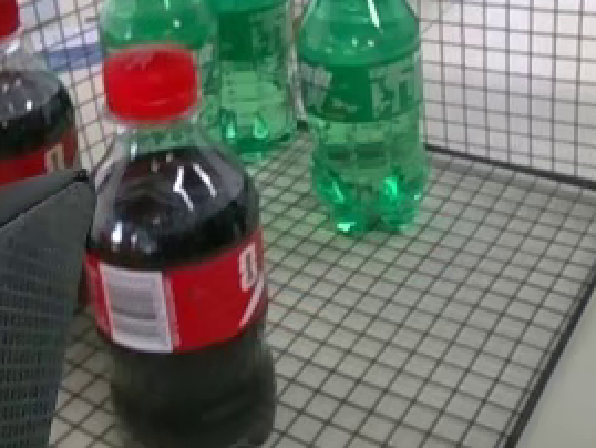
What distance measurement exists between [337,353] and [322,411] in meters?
0.033

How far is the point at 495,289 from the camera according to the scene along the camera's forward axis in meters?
0.401

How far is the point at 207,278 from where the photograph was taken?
0.902ft

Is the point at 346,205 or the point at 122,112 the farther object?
the point at 346,205

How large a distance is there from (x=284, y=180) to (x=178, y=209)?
22.4cm

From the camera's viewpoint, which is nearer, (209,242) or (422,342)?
(209,242)

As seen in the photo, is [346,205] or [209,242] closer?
[209,242]

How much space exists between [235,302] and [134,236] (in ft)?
0.134

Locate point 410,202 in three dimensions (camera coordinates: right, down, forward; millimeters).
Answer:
(57, -11, 442)

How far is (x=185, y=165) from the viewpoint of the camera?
0.274m

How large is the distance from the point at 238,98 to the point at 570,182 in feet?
0.616

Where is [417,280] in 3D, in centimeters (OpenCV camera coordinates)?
(5.6, 2.6, 41.1)

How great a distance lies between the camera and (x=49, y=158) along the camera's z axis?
0.343 metres

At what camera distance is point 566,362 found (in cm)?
36.1

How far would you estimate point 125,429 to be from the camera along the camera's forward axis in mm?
314

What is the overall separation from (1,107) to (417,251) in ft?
0.682

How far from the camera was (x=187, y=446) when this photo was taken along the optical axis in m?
0.309

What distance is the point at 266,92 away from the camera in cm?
48.5

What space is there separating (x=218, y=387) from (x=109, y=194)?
7.6 centimetres

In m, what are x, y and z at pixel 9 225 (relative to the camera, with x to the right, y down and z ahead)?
(-0.026, 0.000, 0.080)

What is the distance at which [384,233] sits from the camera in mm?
446
